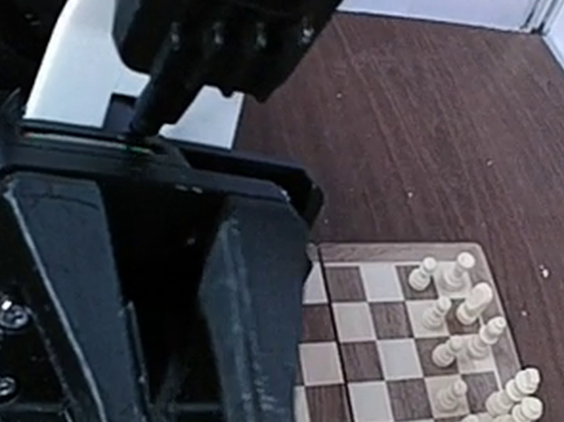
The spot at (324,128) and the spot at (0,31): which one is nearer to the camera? In this photo, of the spot at (324,128) and the spot at (0,31), the one closer to the camera is the spot at (0,31).
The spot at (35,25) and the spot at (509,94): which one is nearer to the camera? In this photo, of the spot at (35,25) and the spot at (509,94), the one closer to the camera is the spot at (35,25).
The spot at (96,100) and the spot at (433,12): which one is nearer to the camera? In this photo, of the spot at (96,100) and the spot at (433,12), the one closer to the camera is the spot at (96,100).
